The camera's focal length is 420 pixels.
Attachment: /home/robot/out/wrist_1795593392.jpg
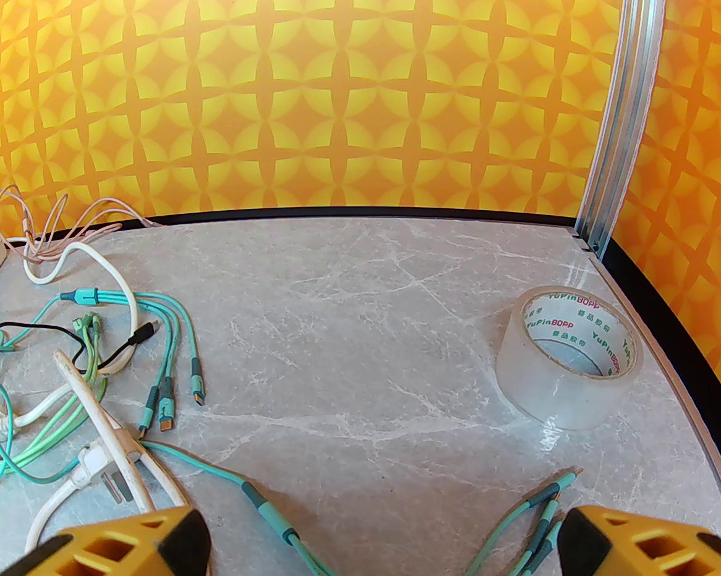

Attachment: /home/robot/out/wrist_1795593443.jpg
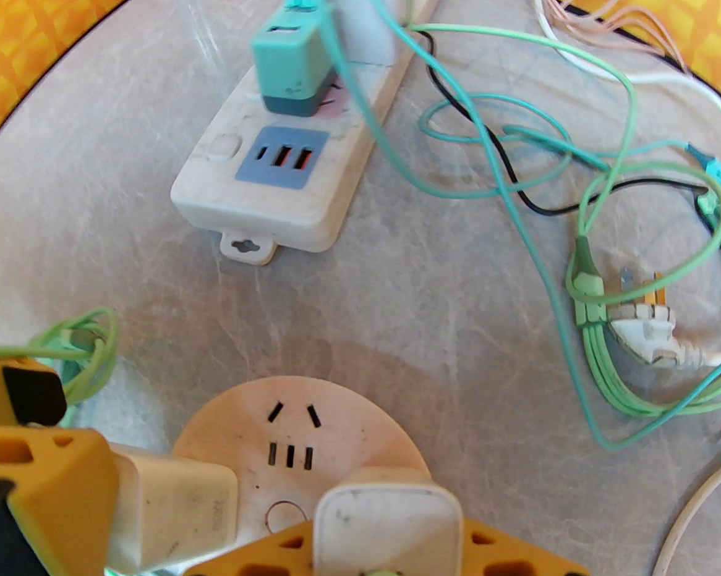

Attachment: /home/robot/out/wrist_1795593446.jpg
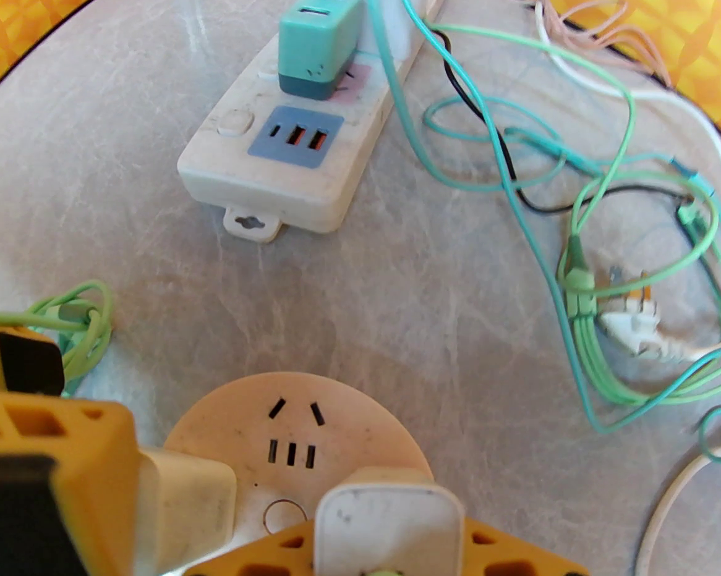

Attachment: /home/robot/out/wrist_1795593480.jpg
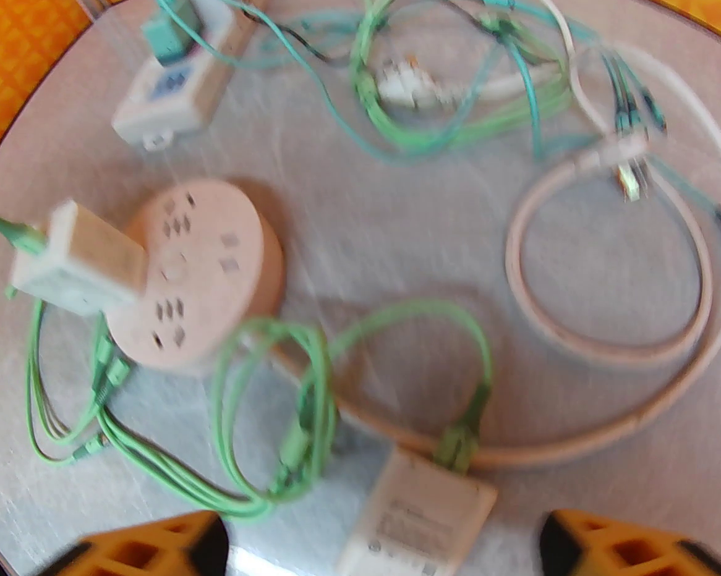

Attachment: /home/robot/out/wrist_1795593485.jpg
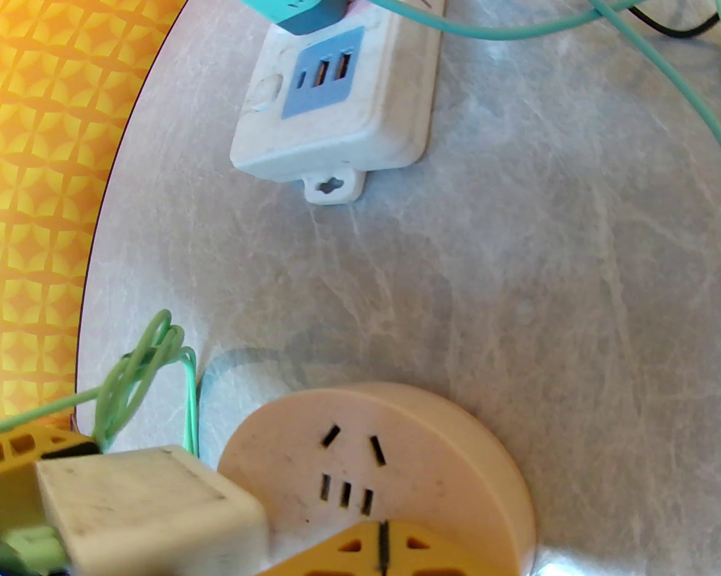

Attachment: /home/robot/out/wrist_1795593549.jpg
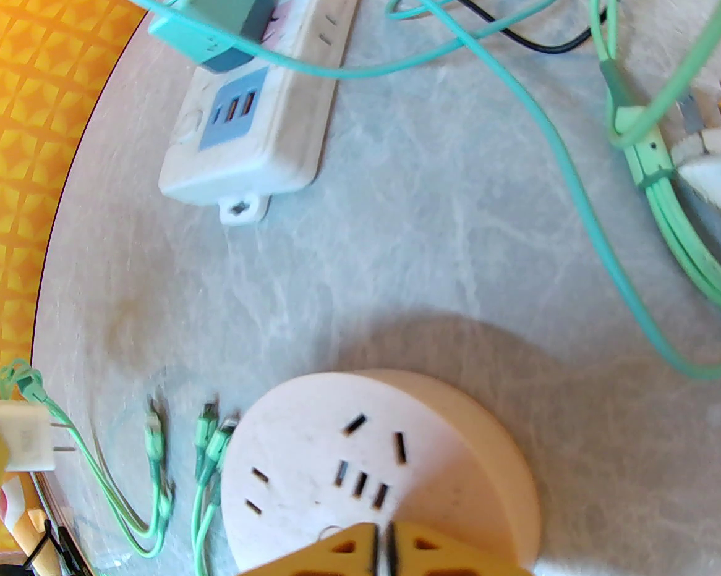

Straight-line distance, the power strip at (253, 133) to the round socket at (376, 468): 11.7 cm.
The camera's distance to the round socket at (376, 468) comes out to 9.4 cm.
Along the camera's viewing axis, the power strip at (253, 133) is 13.8 cm out.
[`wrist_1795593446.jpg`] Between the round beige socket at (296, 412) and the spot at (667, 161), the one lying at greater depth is the spot at (667, 161).
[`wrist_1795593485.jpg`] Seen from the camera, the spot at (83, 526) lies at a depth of 6.2 cm.
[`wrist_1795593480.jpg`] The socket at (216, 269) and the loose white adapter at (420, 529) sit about 14.1 cm from each other.
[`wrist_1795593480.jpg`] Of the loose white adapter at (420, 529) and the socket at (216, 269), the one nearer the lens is the loose white adapter.
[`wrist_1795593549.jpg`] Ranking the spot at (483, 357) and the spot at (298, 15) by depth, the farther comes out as the spot at (298, 15).
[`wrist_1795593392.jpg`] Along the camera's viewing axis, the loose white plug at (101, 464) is 15.9 cm out.
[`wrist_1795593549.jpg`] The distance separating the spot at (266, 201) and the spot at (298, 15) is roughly 8.3 cm.
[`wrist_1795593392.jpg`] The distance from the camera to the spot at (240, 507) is 18.0 cm.
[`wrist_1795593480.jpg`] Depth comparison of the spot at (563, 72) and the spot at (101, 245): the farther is the spot at (563, 72).
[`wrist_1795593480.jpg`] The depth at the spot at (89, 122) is 31.2 cm.
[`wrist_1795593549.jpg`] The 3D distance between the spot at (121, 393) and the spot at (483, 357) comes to 22.9 cm.
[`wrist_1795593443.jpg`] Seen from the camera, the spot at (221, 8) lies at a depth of 29.5 cm.
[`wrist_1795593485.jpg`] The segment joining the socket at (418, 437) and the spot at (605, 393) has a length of 5.0 cm.
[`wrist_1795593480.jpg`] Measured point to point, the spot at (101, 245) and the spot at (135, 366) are 8.1 cm apart.
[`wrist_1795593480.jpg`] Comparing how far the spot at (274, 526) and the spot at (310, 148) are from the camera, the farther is the spot at (310, 148).
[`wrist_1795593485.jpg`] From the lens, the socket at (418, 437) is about 8.8 cm away.
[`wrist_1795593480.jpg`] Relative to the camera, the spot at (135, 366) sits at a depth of 20.7 cm.
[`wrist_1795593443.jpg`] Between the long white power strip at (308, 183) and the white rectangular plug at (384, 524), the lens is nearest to the white rectangular plug.
